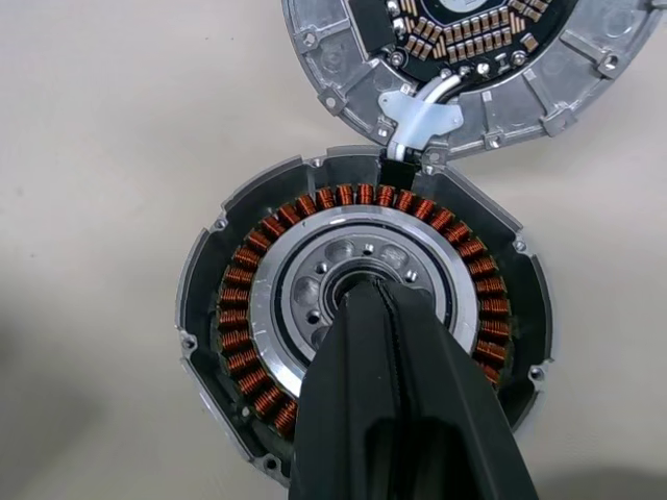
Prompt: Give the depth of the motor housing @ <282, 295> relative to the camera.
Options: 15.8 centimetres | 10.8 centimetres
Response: 10.8 centimetres

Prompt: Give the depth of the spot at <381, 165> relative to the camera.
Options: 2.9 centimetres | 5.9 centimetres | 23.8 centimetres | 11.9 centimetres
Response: 11.9 centimetres

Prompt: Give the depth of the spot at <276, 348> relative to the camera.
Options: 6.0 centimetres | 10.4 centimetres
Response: 10.4 centimetres

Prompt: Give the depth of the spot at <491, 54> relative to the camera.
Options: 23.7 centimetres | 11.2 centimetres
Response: 11.2 centimetres

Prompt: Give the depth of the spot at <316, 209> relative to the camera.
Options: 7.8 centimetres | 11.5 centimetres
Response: 11.5 centimetres

